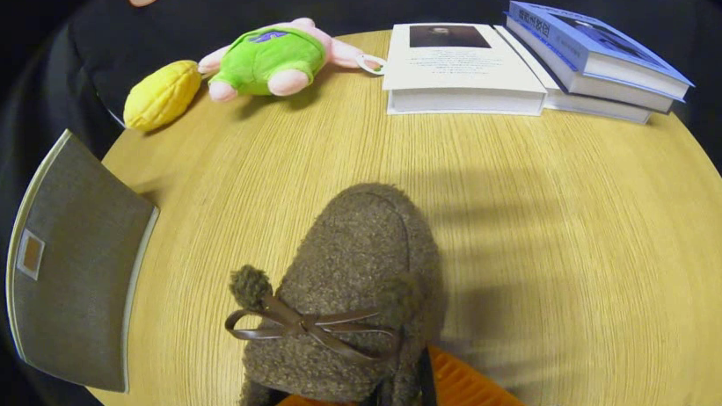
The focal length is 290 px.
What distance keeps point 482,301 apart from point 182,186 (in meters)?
0.347

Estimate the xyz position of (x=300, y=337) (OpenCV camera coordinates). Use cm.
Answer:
(-2.5, 5.8, 9.8)

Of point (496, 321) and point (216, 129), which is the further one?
point (216, 129)

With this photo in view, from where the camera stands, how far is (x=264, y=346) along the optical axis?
9.8cm

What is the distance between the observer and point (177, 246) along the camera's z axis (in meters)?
0.256

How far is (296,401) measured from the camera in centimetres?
8.2

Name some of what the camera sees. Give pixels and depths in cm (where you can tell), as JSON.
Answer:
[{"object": "brown fuzzy shoe", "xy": [355, 290], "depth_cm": 11.1}, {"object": "grey storage box", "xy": [76, 272]}, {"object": "green-and-pink plush toy", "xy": [273, 60], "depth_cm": 28.4}, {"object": "wooden table", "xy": [576, 237], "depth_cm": 17.1}, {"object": "white book", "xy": [462, 67], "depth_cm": 27.0}, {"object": "yellow plush toy", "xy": [162, 95]}]

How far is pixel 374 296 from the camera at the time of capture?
109mm

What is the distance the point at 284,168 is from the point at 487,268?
0.689 ft

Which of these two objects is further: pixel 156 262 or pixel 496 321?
pixel 156 262

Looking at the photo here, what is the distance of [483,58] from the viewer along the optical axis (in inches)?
11.07

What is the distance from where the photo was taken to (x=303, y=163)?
0.899 ft

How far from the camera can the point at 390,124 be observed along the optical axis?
282mm

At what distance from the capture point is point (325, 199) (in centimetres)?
24.3

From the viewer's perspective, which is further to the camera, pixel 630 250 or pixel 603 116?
pixel 603 116

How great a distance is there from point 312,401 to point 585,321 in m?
0.176

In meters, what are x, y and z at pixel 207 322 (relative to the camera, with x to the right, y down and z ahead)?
(-0.134, 0.109, 0.198)

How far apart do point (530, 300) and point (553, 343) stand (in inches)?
1.48
